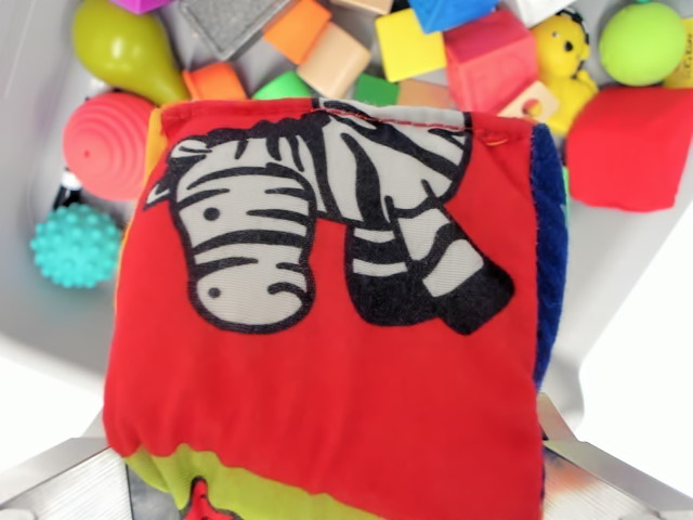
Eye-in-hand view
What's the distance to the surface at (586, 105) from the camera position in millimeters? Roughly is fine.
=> 435
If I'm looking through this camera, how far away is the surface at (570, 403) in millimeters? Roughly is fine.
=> 434
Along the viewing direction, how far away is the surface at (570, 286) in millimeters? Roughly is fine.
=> 468
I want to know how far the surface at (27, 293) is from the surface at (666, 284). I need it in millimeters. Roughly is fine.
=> 549
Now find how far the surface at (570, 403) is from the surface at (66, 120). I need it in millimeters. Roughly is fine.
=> 467
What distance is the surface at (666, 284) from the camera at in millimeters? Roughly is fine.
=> 505
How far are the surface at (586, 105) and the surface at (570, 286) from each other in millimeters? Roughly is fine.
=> 148
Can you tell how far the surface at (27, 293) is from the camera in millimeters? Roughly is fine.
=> 440
